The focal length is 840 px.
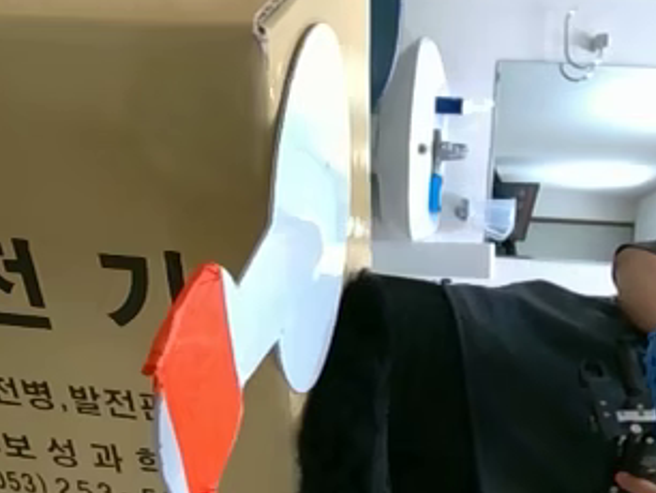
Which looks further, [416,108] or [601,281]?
[601,281]

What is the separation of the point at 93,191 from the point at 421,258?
2411 millimetres

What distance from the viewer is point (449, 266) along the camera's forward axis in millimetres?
2497

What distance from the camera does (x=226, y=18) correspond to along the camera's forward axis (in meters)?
0.13

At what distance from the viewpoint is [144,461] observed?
18.5 centimetres

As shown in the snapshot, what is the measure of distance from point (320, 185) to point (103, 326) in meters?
0.05

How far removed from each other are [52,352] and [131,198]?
0.04 m

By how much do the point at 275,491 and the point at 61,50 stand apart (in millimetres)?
99

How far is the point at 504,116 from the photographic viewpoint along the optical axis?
2920 mm

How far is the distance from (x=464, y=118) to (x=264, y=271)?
8.780 ft

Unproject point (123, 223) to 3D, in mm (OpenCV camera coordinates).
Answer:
(-36, -4, 153)

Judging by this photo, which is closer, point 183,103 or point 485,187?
point 183,103

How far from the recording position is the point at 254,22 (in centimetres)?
13.0

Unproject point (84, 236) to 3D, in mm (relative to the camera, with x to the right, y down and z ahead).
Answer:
(-44, -2, 156)

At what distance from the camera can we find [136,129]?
0.14 meters

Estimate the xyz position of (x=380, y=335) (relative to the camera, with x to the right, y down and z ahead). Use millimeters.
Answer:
(13, 22, 204)

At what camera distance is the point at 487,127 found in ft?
9.03

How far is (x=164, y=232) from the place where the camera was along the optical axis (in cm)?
15.1

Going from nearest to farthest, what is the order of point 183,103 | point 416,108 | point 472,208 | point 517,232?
point 183,103
point 416,108
point 472,208
point 517,232

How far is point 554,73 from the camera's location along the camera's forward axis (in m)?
2.77

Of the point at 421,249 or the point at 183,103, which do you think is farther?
the point at 421,249

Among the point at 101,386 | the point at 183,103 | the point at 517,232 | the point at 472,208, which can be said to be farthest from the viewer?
the point at 517,232

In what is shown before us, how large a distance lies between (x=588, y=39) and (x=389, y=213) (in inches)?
34.72
